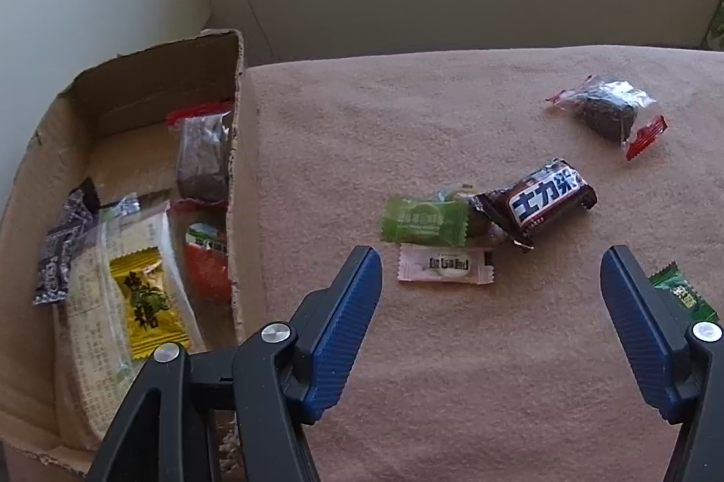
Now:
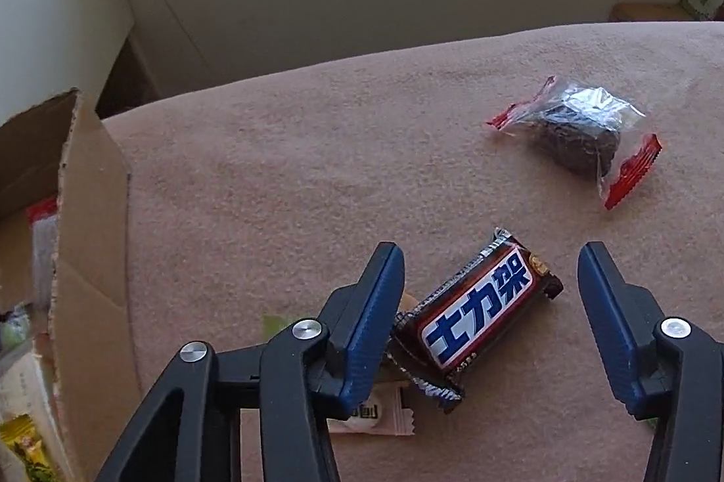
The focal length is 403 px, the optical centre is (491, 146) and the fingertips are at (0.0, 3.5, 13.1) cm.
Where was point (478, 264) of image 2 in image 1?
[543, 171]
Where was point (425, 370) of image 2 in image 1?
[509, 227]
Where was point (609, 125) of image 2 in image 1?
[630, 102]
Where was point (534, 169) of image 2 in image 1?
[577, 131]
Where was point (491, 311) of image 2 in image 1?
[552, 196]
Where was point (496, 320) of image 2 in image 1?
[556, 202]
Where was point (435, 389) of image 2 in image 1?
[515, 241]
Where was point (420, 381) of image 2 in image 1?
[506, 232]
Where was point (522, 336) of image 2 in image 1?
[567, 229]
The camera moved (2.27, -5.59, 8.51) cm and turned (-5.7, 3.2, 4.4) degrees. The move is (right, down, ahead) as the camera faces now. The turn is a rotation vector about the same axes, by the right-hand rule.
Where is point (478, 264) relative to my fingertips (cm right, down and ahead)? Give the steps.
In image 1: (543, 171)
Lens distortion: small
Without the rotation = (543, 171) rotated by (5.7, -3.2, -4.4) degrees = (520, 128)
Disparity in y = 128 − 264 = -136 px
Pixels from centre = 128 − 146 = -18 px
Depth = (focal length × move down − pixels from centre × move ahead) ÷ disparity = (403 × (-5.59) − (-18) × 8.51) ÷ (-136) = (-2252.77 − (-153.18)) ÷ (-136) = -2099.59 ÷ (-136) = 15.4 cm
Right of the camera ≈ -0.5 cm
Down from the camera ≈ 4.7 cm
From the fingertips = (right, down, depth) − fingertips = (-0.5, 4.7, 15.4) − (0.0, 3.5, 13.1) = (-0.5, 1.2, 2.3) cm
Between the fingers? no
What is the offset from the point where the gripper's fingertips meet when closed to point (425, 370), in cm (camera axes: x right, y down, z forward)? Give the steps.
In image 1: (509, 227)
Lens distortion: too large to triangulate
Depth by eye ≈ 12.1 cm
Right of the camera ≈ -2.2 cm
Down from the camera ≈ 7.6 cm
From the fingertips = (right, down, depth) − fingertips = (-2.2, 7.6, 12.1) − (0.0, 3.5, 13.1) = (-2.2, 4.1, -1.0) cm
Between the fingers? no
